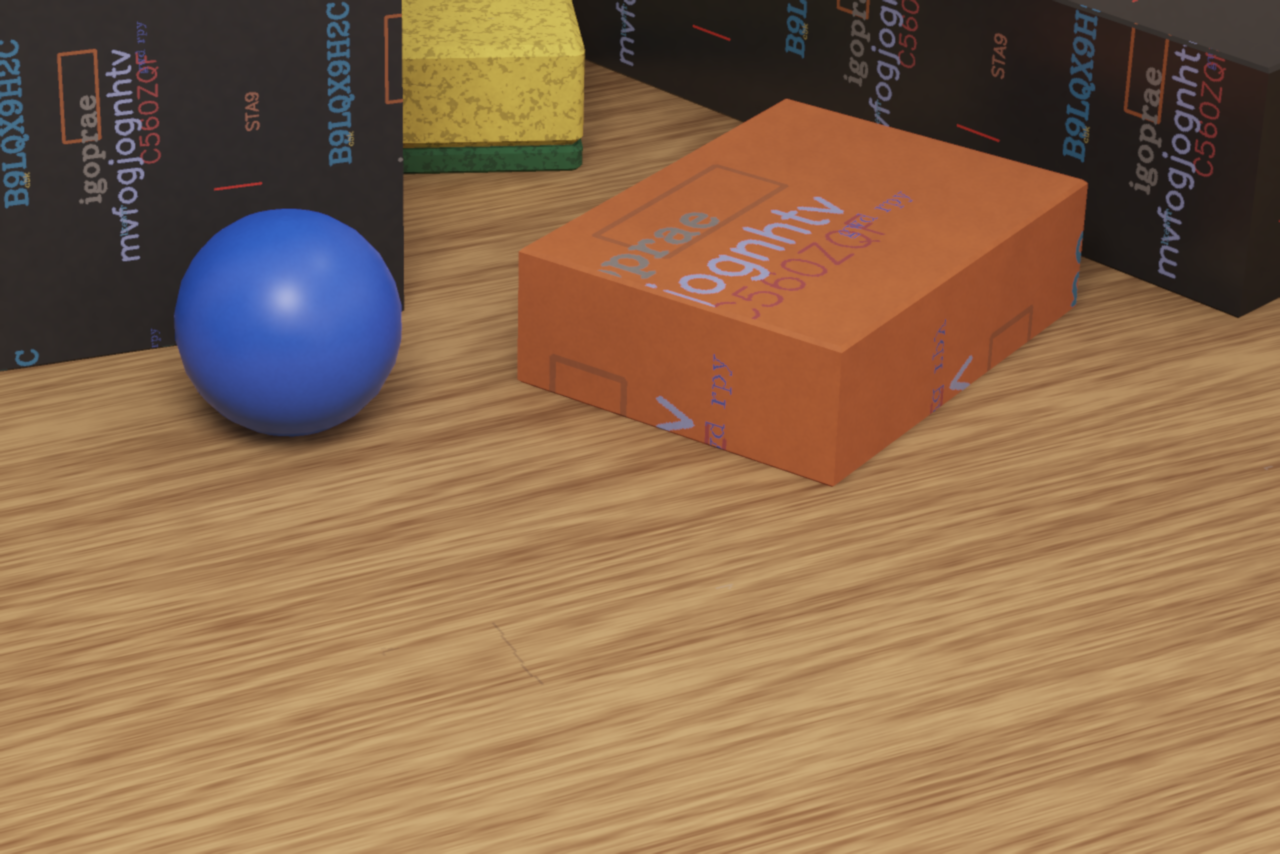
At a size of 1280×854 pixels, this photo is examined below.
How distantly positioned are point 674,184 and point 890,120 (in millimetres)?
88

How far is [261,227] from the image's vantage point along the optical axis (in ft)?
2.033

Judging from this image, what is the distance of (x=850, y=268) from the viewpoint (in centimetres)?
64.1

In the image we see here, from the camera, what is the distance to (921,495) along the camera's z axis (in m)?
0.623

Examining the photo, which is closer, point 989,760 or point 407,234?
point 989,760

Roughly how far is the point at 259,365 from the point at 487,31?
15.7 centimetres

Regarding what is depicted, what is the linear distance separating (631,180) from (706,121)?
0.130ft

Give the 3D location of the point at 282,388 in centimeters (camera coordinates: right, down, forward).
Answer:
(-6.6, -0.7, 61.5)

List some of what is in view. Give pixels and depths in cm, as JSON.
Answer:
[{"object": "box", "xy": [800, 287], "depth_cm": 63.3}]

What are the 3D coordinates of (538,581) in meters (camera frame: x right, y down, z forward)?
(-0.018, 0.027, 0.591)

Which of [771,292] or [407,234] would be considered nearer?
[771,292]

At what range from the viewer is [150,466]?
62.5 cm

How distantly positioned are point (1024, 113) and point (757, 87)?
0.079m

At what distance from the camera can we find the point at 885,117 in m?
0.747

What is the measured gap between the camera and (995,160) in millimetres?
690

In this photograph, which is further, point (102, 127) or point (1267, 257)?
point (1267, 257)

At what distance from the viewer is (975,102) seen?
72.6cm

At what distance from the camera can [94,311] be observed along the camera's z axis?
0.659m
